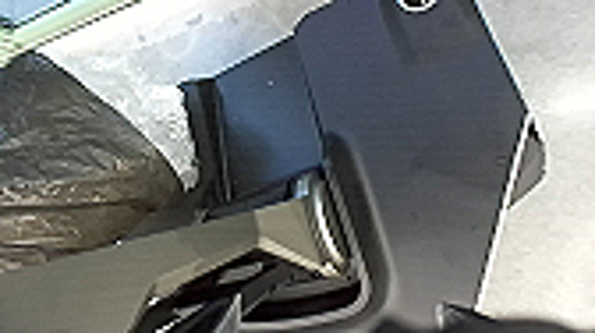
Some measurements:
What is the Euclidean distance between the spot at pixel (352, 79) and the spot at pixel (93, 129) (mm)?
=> Around 321 mm
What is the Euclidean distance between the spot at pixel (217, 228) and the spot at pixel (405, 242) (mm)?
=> Around 234 mm
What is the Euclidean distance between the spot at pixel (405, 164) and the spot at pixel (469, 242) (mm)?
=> Around 109 mm
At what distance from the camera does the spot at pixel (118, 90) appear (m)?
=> Around 0.400 m
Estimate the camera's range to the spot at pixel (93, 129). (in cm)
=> Around 36.3 cm
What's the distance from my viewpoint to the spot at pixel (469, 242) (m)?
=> Around 0.347 m
